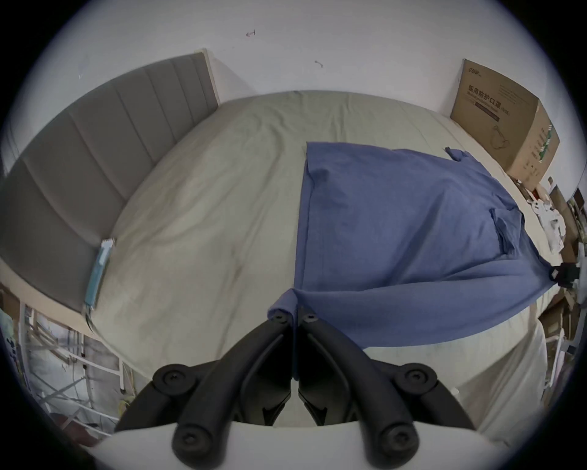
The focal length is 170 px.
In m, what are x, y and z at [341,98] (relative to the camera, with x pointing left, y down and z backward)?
(-0.218, -0.637, -0.621)

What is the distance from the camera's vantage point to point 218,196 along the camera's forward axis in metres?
0.288

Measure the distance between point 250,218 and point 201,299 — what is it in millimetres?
134

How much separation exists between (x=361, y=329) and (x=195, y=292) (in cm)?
19.8

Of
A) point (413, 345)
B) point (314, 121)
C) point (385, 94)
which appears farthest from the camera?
point (385, 94)

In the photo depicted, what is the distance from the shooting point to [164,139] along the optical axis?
1.442 ft

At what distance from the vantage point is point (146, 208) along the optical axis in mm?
299

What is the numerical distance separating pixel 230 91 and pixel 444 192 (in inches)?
44.03

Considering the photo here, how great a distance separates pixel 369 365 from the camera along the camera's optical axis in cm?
5.0

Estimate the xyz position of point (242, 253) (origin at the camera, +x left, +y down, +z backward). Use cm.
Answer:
(6.7, 2.4, -22.2)

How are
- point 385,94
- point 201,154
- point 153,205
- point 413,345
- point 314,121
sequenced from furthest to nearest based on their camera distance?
point 385,94 > point 314,121 > point 201,154 > point 153,205 > point 413,345

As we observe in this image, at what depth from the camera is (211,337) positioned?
0.163m

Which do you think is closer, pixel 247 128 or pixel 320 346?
pixel 320 346

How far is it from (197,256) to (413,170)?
1.380ft

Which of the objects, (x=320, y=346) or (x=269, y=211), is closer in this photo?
(x=320, y=346)

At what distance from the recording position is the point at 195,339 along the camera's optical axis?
6.30 inches

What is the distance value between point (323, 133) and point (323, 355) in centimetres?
45.6

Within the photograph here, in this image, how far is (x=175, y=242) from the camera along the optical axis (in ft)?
0.789

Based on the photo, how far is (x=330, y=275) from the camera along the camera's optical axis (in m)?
0.200

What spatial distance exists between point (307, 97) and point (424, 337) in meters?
0.906

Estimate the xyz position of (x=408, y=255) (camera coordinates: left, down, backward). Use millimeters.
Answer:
(-156, 27, -202)

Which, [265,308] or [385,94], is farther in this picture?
[385,94]

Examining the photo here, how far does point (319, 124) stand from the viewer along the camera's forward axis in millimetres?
427
